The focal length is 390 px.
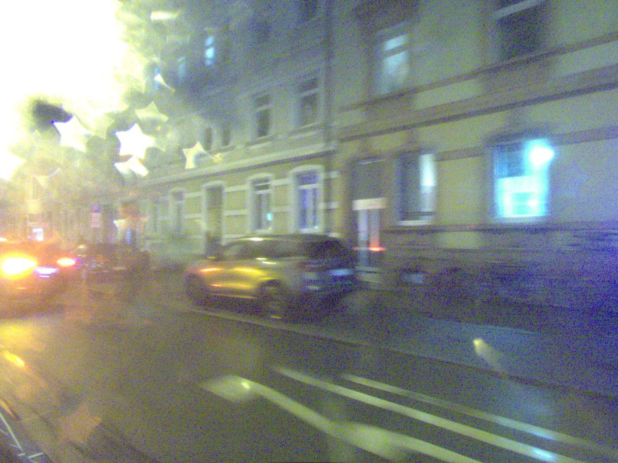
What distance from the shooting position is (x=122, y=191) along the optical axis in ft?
73.2

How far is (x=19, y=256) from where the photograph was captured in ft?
26.7

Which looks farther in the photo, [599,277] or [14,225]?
[14,225]

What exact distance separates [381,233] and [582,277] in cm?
509

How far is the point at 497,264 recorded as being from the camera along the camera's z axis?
906 centimetres

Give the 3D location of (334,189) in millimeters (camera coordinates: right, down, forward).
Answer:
(838, -1330, 12440)

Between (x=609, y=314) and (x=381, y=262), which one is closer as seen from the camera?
(x=609, y=314)

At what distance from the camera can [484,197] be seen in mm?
9421

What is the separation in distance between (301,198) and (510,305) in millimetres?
7659

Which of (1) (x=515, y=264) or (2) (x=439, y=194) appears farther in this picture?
(2) (x=439, y=194)

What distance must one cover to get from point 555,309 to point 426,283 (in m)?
2.94

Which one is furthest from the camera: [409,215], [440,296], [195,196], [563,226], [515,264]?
[195,196]

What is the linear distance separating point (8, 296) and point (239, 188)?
8899mm

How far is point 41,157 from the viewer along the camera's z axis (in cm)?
3376

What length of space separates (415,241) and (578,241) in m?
3.69

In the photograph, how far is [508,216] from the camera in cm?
934

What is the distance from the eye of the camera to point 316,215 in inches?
530

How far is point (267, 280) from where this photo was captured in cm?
758

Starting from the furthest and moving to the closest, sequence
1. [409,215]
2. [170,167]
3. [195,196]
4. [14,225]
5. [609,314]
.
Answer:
[14,225]
[170,167]
[195,196]
[409,215]
[609,314]

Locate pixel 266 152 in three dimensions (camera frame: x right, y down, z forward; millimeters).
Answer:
(-1596, -2938, 14635)

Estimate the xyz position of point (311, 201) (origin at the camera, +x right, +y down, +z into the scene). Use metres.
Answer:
(0.11, -1.02, 13.44)

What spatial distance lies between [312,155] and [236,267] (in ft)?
19.7

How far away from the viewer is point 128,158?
22.8m
